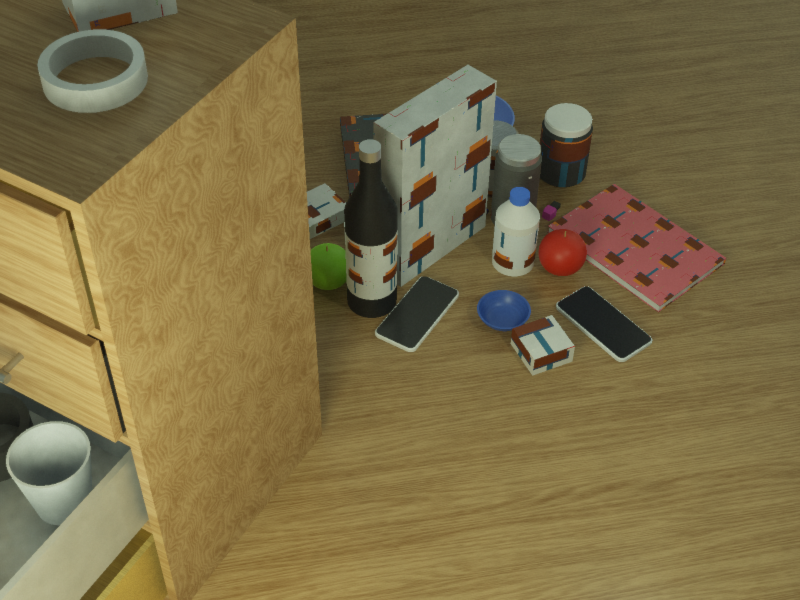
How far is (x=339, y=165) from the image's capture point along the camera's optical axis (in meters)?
2.075

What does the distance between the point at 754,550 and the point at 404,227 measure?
664 millimetres

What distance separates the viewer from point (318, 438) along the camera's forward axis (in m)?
1.671

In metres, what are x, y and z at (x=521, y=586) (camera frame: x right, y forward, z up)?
(0.152, 1.516, -0.359)

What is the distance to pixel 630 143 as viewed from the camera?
2122 millimetres

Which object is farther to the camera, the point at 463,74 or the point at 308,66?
the point at 308,66

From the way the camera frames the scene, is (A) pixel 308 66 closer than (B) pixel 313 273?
No

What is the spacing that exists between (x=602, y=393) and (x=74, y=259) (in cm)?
90.1

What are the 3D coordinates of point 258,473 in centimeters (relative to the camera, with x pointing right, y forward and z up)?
(-17.9, 153.4, -22.0)

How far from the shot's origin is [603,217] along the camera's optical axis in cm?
196.8

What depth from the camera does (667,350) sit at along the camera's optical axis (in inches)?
70.45

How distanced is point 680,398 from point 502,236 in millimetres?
360

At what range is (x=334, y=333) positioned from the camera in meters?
1.808

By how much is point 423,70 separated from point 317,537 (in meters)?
1.030

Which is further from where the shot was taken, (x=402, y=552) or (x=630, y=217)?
(x=630, y=217)

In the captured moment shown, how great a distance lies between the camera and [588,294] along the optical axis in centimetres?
185.6

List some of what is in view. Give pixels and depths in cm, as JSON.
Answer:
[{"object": "book", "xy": [640, 247], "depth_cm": 192.0}]

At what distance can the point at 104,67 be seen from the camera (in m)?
1.133
